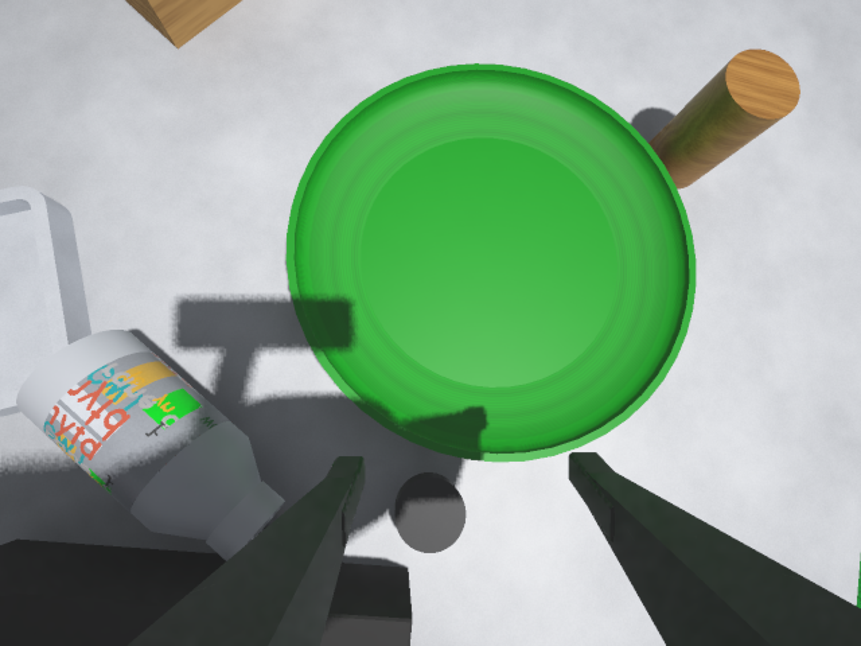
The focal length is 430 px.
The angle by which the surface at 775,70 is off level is 0°.
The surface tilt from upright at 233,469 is 32°.
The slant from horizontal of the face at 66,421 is 18°.
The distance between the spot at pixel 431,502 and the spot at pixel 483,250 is 5.1 in.
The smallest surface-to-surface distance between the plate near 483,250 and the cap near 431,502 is 0.5 in.
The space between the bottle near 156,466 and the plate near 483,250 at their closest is 1.7 in.
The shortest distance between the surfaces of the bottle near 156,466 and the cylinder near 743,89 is 10.2 in.
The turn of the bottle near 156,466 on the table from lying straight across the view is 40°.
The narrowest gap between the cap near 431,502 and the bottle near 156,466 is 1.9 in.
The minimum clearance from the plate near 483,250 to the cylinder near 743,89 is 0.2 in.
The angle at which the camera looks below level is 79°.
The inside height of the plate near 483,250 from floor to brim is 0.6 in.
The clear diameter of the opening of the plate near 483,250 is 8.0 in.
